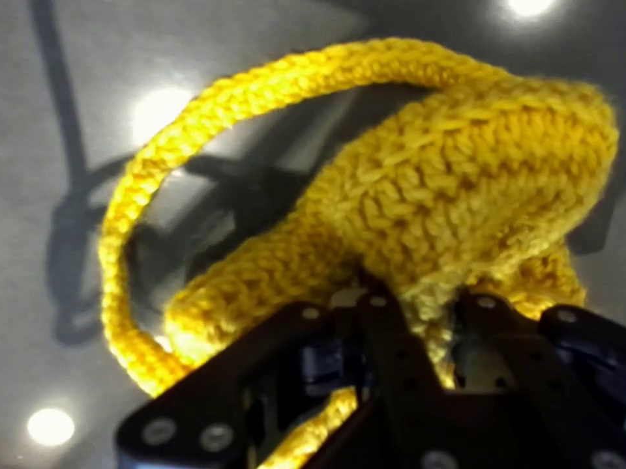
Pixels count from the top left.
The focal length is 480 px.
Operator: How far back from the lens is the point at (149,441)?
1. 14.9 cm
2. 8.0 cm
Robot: 2. 8.0 cm
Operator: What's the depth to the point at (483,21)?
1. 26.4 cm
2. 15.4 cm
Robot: 2. 15.4 cm
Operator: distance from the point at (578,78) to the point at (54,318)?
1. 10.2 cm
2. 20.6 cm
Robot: 2. 20.6 cm
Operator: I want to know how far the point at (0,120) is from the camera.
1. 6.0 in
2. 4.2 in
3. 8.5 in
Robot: 1. 6.0 in
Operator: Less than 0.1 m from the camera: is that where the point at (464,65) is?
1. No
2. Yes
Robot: 1. No
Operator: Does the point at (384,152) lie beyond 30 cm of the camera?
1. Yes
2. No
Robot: 2. No
